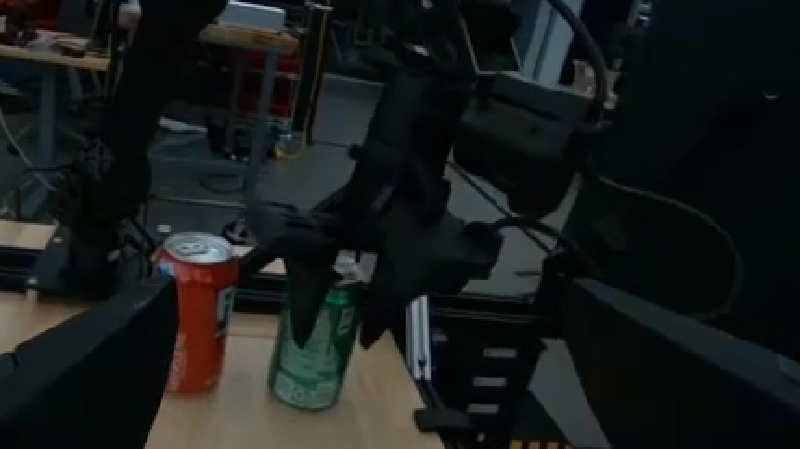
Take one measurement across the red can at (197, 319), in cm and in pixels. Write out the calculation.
Physical size ~ 13.0 cm
Opposite edges: (197, 232), (197, 392)
Size in pixels = 392 - 232 = 160 px
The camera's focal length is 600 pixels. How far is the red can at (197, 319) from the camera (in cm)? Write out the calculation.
Distance from the camera = focal length * physical size / size in pixels = 600 * 13.0 / 160 = 48.8 cm
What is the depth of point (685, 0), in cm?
277.7
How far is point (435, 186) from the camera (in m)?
0.391
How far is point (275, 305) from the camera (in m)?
0.739
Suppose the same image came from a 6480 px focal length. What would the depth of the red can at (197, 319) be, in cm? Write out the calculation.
Distance from the camera = focal length * physical size / size in pixels = 6480 * 13.0 / 160 = 526.5 cm
